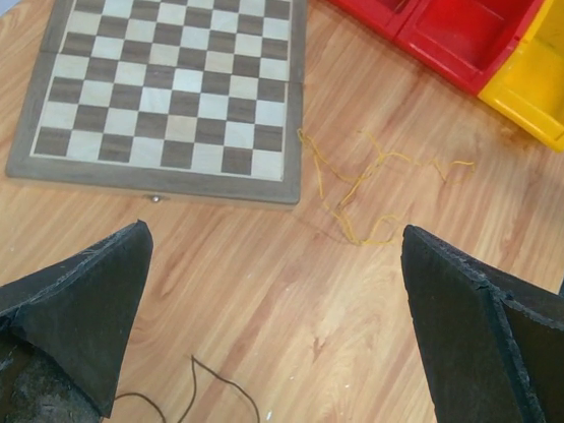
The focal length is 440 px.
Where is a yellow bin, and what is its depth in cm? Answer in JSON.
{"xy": [550, 87], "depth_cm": 58.7}
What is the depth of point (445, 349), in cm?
11.0
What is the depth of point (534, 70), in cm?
59.3
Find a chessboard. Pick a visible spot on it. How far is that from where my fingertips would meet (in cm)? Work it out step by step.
Where the fingertips would meet: pixel (274, 234), depth ≈ 14.9 cm
Chessboard: pixel (161, 115), depth ≈ 46.3 cm
Ahead = object depth − fingertip depth = 46.3 − 14.9 = 31.4 cm
Right of the fingertips ≈ -12.2 cm
Down from the fingertips ≈ -8.9 cm
Total distance = √(ahead² + right² + down²) = √(31.4² + (-12.2)² + (-8.9)²) = 34.8 cm
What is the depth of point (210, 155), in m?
0.456
